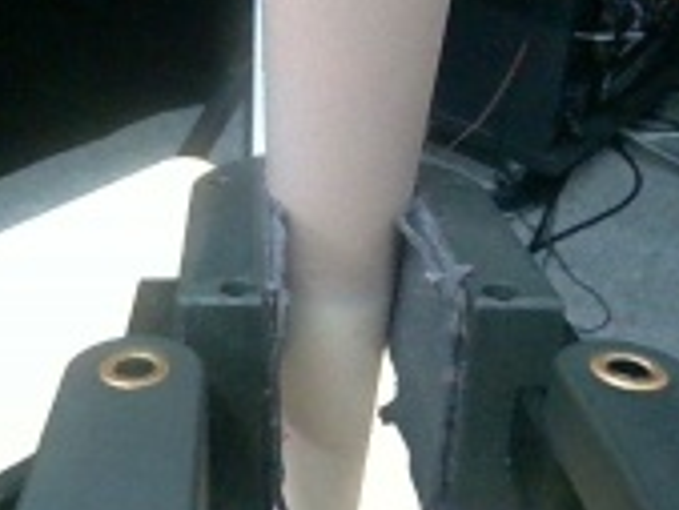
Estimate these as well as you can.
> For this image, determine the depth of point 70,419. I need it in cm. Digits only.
6.3
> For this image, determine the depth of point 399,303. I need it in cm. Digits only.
9.6
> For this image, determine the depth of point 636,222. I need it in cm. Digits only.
166.1
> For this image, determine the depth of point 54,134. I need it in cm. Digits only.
131.1
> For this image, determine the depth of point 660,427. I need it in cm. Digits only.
6.6
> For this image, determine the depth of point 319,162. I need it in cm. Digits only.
8.4
